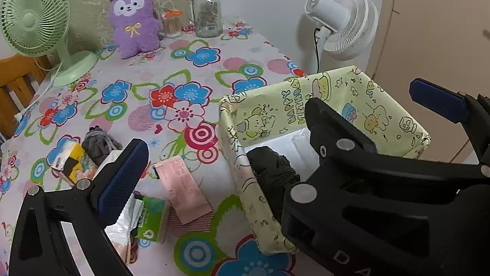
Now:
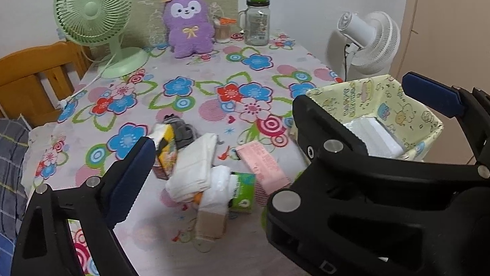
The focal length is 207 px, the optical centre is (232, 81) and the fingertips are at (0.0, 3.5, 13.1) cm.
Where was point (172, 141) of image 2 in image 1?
[84, 159]
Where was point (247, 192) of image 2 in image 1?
[152, 221]
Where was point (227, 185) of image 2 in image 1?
[131, 212]
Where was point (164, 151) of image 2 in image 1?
[76, 169]
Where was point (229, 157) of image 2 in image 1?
[148, 175]
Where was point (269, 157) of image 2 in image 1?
[189, 178]
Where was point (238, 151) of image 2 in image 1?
[157, 168]
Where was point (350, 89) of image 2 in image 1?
[293, 90]
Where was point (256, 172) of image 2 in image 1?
[170, 196]
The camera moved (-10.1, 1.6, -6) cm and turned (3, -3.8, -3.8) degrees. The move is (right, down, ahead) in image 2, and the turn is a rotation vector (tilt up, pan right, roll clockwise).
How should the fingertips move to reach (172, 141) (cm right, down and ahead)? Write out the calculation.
Same point in image 1: (84, 159)
Lens distortion: too large to triangulate
Depth ~ 27.2 cm
Right of the camera ~ -8.4 cm
Down from the camera ~ 8.3 cm
Offset = (right, down, depth) - fingertips = (-8.4, 8.3, 27.2) - (0.0, 3.5, 13.1) = (-8.4, 4.8, 14.1) cm
Would closing now pinch that exact spot? no
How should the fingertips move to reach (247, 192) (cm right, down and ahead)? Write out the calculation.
Same point in image 1: (152, 221)
Lens distortion: too large to triangulate
Depth ~ 23.0 cm
Right of the camera ~ 1.8 cm
Down from the camera ~ 13.7 cm
Offset = (right, down, depth) - fingertips = (1.8, 13.7, 23.0) - (0.0, 3.5, 13.1) = (1.8, 10.2, 9.9) cm
Would closing now pinch that exact spot? no
